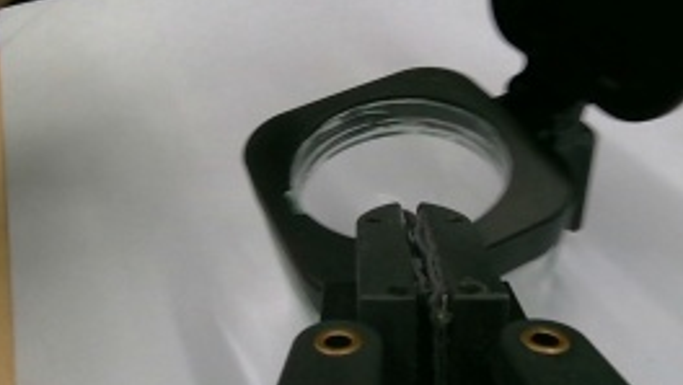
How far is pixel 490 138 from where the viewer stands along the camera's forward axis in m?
0.15

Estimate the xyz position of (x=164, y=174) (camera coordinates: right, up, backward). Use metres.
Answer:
(-0.088, 0.009, -0.283)

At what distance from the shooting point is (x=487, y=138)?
6.14 inches

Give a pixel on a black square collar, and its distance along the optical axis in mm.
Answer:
(275, 166), 152 mm

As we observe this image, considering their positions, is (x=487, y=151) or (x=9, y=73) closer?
(x=487, y=151)

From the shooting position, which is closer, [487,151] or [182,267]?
[487,151]

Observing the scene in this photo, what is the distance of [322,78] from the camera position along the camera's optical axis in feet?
1.08

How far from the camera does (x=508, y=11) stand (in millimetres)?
162

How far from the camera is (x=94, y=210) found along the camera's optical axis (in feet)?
0.89

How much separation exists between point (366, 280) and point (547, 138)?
91 mm

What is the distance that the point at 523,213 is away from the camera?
0.428ft

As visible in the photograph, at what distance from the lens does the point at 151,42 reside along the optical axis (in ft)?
1.24

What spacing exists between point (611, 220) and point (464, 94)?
0.11 meters

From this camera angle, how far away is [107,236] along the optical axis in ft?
0.84

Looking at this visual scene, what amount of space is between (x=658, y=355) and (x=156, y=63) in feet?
1.03

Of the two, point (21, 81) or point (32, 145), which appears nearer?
point (32, 145)

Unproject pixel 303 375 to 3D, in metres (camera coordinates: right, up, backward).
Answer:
(-0.004, -0.020, -0.062)

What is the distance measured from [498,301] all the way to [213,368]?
155 mm
